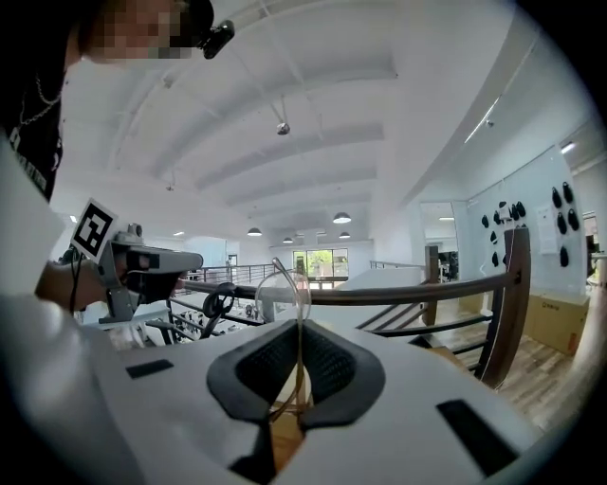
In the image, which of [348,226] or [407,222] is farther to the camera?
[348,226]

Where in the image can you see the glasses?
(280, 296)

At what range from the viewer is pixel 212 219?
198.16 inches

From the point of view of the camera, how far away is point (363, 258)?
661.6cm

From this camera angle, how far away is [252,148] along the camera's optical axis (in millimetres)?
2773

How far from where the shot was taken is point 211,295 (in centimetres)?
58.1

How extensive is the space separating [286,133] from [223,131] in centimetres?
154.0

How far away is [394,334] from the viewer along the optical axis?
1.872 ft

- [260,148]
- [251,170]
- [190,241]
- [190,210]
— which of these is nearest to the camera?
[260,148]

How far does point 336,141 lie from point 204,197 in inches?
182.50

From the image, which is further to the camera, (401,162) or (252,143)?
(252,143)

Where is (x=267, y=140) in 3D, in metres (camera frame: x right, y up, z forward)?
(-0.748, 2.282, 2.606)

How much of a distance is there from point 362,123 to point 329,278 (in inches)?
243.27

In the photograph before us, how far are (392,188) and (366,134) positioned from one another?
129.1 cm

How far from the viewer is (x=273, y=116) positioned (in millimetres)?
1987

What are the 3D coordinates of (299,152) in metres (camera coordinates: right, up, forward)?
(-0.086, 2.159, 2.931)

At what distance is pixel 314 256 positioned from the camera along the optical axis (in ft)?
23.456

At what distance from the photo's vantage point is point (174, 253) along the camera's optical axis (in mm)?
170
